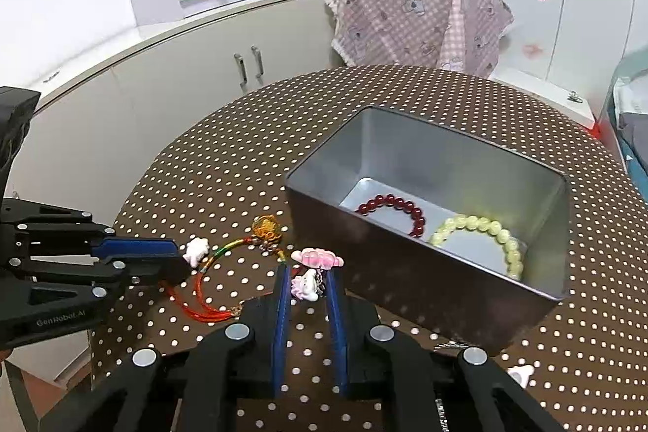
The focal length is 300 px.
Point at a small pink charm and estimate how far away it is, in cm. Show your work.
Pixel: (314, 257)
Edges: (291, 254), (343, 262)
Span in pixels = sqrt((343 - 291)**2 + (262 - 254)**2) = 53 px
True span ~ 2.3 cm
Distance from the camera = focal length * true span / span in pixels = 300 * 2.3 / 53 = 13.0 cm
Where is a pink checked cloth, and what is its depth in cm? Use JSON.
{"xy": [448, 19], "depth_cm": 75.8}
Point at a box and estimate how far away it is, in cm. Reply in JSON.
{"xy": [453, 288], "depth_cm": 11.7}
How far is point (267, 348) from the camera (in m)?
0.073
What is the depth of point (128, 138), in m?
0.628
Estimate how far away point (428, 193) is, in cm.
21.1
